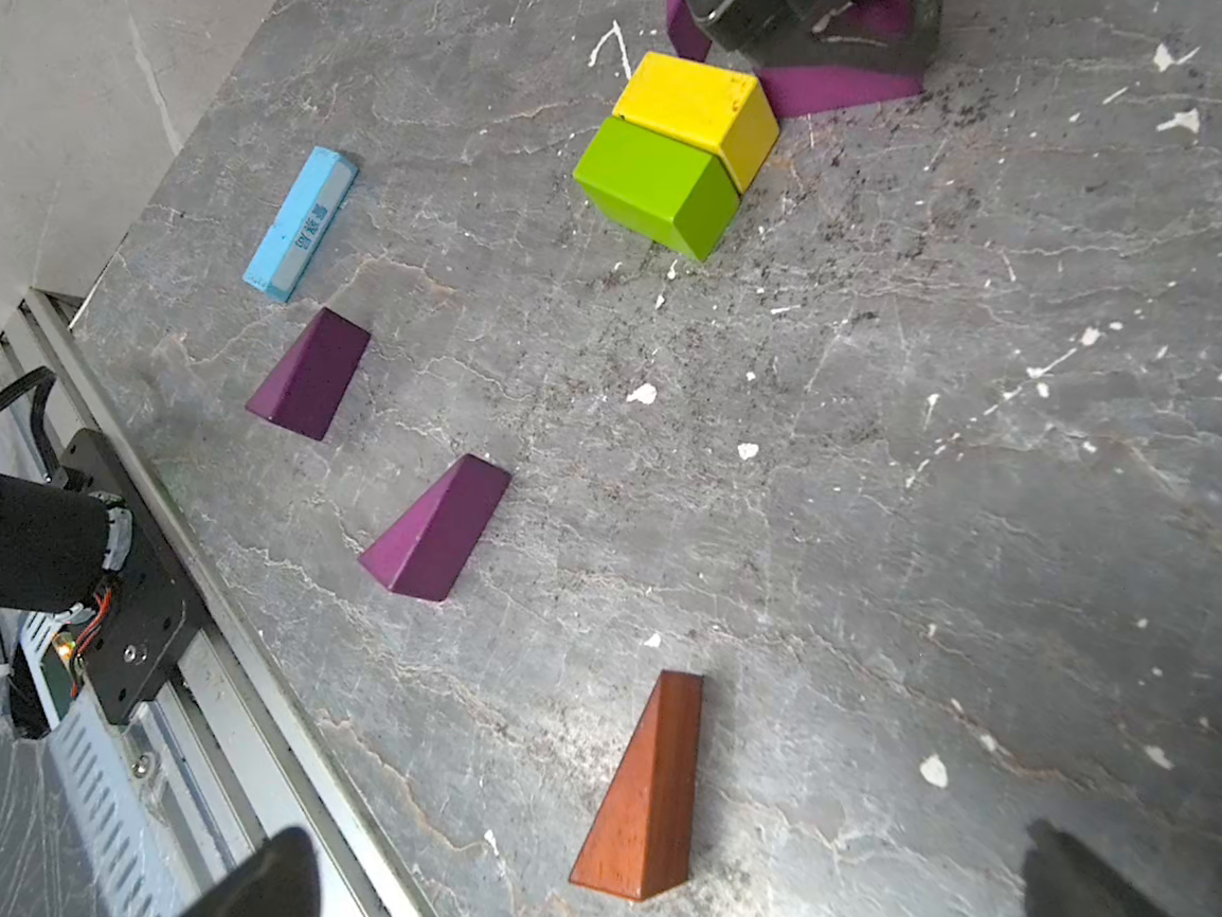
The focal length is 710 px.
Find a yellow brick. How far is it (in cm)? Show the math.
Position in the image: (699, 111)
Edge pixels: (638, 68), (772, 150)
Apparent span = √((772 − 638)² + (150 − 68)²) = 157 px
Real span ≈ 6.4 cm
Distance = focal length × real span ÷ apparent span = 710 × 6.4 ÷ 157 = 28.9 cm
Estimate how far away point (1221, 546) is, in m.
0.190
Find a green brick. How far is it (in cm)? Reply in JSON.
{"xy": [656, 186], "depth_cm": 27.3}
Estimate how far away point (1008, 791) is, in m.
0.195
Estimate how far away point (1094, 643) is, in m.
0.196
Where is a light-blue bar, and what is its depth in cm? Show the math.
Position in the image: (303, 225)
Edge pixels: (264, 292), (341, 152)
Apparent span = √((341 − 264)² + (292 − 152)²) = 160 px
Real span ≈ 8.6 cm
Distance = focal length × real span ÷ apparent span = 710 × 8.6 ÷ 160 = 38.2 cm
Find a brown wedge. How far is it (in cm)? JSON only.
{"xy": [644, 787], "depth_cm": 20.8}
